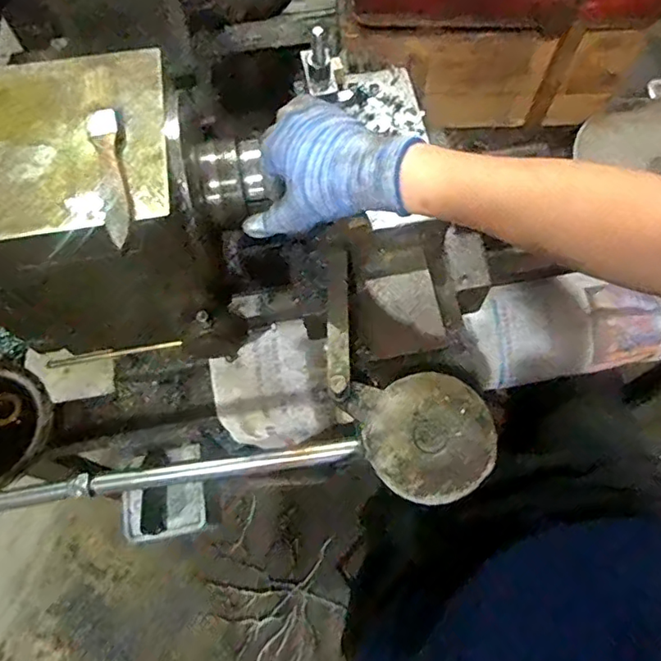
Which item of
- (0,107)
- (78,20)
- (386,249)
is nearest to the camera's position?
(0,107)

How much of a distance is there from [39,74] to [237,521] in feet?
3.436

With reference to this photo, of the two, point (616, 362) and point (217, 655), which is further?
point (217, 655)

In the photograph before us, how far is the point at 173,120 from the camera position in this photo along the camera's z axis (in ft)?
1.348

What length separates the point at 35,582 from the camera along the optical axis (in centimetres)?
123.7

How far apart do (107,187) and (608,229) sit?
32.0cm

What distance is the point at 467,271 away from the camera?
20.64 inches

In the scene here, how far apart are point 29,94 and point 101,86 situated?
53 mm

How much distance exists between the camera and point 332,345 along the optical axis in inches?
18.35

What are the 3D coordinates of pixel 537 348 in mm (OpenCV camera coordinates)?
(233, 20, 623)

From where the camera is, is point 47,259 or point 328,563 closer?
point 47,259

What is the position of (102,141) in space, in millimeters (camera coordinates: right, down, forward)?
(-155, -130, 388)

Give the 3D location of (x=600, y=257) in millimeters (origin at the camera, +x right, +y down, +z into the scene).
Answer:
(169, -46, 341)

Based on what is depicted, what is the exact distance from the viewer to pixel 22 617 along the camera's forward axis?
3.978ft

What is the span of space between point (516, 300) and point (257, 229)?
0.327 metres

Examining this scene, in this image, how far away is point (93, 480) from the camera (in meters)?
0.462

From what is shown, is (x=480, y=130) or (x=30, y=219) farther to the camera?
(x=480, y=130)

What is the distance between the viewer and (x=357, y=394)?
458mm

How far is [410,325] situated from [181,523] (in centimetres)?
35.8

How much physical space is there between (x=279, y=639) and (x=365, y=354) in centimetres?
92.7

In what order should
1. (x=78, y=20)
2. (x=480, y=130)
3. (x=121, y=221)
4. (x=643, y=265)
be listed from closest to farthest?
(x=643, y=265) → (x=121, y=221) → (x=78, y=20) → (x=480, y=130)

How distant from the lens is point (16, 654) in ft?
3.916

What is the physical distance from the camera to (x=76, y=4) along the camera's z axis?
0.581m
